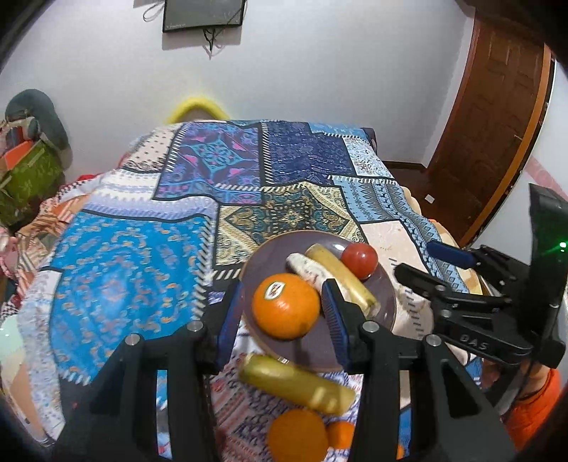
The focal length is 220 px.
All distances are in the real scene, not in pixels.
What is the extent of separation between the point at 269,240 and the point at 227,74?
1085mm

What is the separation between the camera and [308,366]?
18.0 cm

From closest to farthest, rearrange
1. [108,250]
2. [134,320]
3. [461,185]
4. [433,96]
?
[134,320]
[108,250]
[433,96]
[461,185]

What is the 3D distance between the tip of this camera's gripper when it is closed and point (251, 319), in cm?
10.4

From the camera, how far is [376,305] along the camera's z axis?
221 mm

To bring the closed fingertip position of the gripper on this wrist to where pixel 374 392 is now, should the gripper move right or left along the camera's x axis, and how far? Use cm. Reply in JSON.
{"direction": "right", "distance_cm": 2.5}

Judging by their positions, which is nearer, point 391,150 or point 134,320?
point 134,320

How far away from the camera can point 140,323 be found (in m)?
0.185

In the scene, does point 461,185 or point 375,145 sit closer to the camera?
point 375,145

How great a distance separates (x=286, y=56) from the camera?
92.3cm

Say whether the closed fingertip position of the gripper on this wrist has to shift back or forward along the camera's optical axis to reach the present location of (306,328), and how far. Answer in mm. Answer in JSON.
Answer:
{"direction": "forward", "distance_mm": 62}

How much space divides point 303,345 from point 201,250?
169 mm

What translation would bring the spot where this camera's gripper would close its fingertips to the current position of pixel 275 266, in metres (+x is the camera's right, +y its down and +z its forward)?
(-0.011, 0.011, 0.140)

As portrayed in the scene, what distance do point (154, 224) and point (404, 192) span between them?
1.739ft

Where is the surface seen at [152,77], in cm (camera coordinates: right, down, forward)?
(-68.6, -78.9, 77.3)

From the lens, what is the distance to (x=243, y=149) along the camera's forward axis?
0.457 meters

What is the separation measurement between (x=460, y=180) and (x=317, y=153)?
1839 mm

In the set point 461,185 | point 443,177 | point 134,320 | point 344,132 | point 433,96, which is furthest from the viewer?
point 443,177

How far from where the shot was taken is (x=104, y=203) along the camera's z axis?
0.268 meters

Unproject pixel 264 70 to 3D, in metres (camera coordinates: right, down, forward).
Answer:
(-0.110, -0.863, 0.960)

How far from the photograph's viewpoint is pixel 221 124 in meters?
0.489

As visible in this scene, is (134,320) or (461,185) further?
(461,185)

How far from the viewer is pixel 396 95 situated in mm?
1252

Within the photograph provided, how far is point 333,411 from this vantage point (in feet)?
0.472

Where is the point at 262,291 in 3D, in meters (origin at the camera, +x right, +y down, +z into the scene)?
(-0.020, 0.058, 0.196)

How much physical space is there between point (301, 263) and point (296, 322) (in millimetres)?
71

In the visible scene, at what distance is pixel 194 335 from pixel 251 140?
484 millimetres
